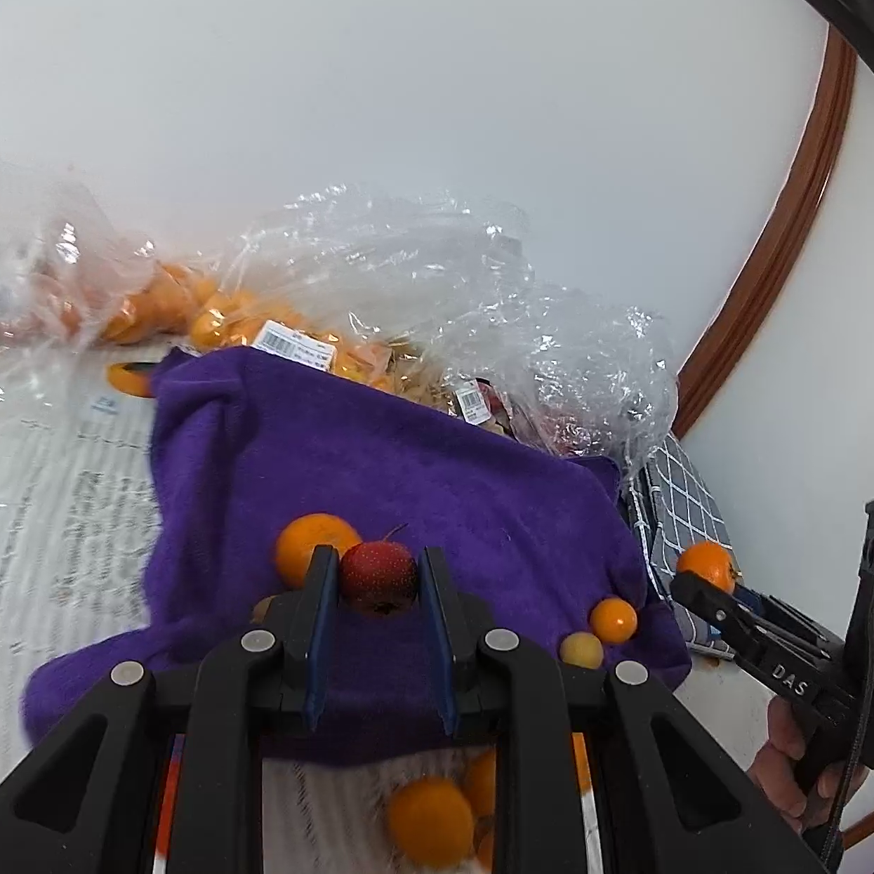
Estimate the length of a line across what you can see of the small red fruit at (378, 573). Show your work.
Physical size ≈ 2.0 cm
Endpoints: (378, 540), (378, 613)
Apparent size = 613 - 540 = 73 px
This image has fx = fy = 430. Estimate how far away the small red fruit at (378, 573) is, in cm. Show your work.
Distance from the camera = focal length × physical size / apparent size = 430 × 2.0 / 73 = 11.8 cm
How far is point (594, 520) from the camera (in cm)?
34.0
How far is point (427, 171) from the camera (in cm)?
33.9
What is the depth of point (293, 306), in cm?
31.8
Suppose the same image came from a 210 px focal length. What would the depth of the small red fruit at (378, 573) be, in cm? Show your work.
Distance from the camera = focal length × physical size / apparent size = 210 × 2.0 / 73 = 5.8 cm
